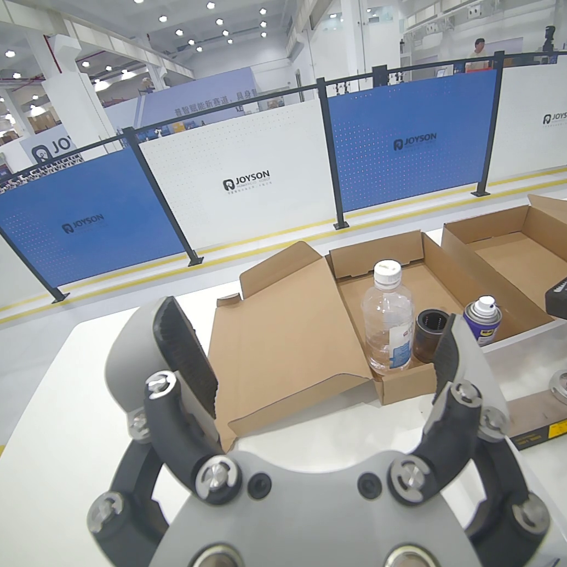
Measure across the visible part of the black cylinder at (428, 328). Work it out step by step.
True size ≈ 8.0 cm
Edges: (416, 358), (436, 309)
Size in the image = √((436 - 416)² + (358 - 309)²) = 53 px
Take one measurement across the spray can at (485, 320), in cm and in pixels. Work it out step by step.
True size ≈ 5.2 cm
Edges: (475, 301), (494, 336)
Size in the image = √((494 - 475)² + (336 - 301)²) = 40 px
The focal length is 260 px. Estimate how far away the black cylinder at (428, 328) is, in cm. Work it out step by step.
Depth = focal length × true size / size in the image = 260 × 8.0 / 53 = 39.2 cm
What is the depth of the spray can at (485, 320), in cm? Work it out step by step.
Depth = focal length × true size / size in the image = 260 × 5.2 / 40 = 33.8 cm
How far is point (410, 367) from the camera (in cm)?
39.6
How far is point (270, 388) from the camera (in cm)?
38.5
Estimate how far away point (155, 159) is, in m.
2.01
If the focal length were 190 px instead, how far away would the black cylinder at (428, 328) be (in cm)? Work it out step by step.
Depth = focal length × true size / size in the image = 190 × 8.0 / 53 = 28.7 cm
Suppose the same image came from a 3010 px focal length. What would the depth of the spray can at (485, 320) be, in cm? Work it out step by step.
Depth = focal length × true size / size in the image = 3010 × 5.2 / 40 = 391.3 cm
